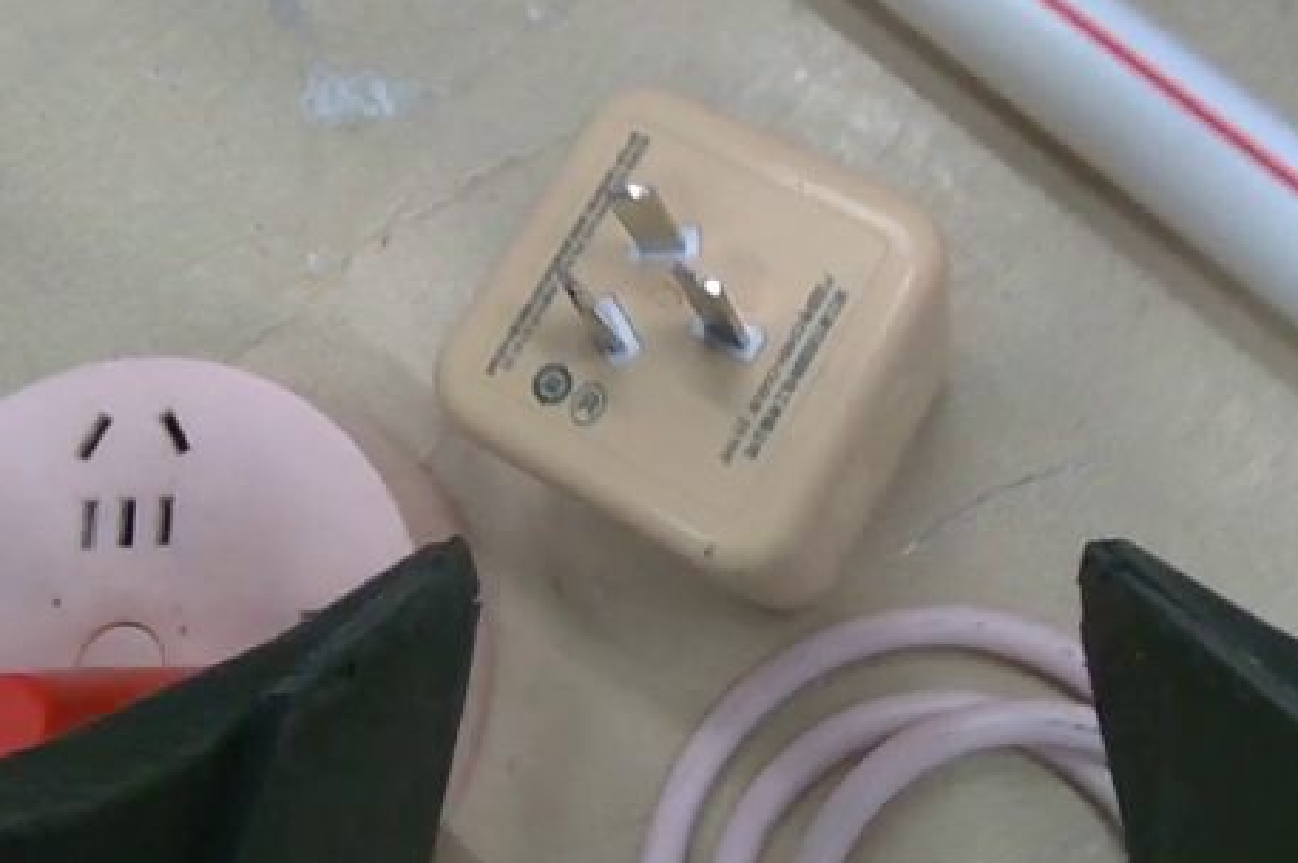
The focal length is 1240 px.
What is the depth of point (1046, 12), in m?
0.207
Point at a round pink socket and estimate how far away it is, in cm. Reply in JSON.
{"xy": [149, 506], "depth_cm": 19.5}
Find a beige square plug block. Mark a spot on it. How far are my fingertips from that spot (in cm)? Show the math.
Where the fingertips would meet: at (779, 585), depth ≈ 14.8 cm
Beige square plug block: at (694, 356), depth ≈ 16.3 cm
Ahead = object depth - fingertip depth = 16.3 - 14.8 = 1.5 cm
Right of the fingertips ≈ -1.1 cm
Down from the fingertips ≈ -2.8 cm
Straight-line distance = √(ahead² + right² + down²) = √(1.5² + (-1.1)² + (-2.8)²) = 3.4 cm
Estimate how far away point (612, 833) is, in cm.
20.5
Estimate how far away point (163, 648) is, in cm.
19.0
